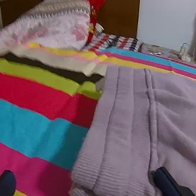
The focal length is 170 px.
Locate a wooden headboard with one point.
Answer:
[122, 10]

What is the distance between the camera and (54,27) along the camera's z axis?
1.076 metres

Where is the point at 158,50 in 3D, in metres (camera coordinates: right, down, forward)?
(0.512, -0.412, 1.372)

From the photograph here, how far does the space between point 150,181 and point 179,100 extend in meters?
0.095

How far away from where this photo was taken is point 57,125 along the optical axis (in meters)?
0.206

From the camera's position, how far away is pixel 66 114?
0.740 ft

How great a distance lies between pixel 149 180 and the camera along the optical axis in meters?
0.092

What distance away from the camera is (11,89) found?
26.1 centimetres

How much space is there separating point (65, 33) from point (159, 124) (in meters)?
1.015

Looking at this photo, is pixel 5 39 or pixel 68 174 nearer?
pixel 68 174

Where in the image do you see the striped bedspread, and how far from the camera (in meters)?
(7, 113), 0.215 meters

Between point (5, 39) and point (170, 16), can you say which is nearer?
point (5, 39)

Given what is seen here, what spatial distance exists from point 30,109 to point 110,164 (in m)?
0.167

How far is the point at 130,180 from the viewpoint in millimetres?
89

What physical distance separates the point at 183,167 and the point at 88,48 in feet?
3.584

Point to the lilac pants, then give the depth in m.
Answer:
(192, 142), 0.117 m

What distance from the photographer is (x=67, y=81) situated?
0.993ft

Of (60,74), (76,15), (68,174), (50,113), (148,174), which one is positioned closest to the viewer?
(148,174)

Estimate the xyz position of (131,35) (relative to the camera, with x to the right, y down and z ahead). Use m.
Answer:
(0.314, -0.583, 1.518)

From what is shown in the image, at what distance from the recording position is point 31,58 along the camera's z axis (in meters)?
0.368
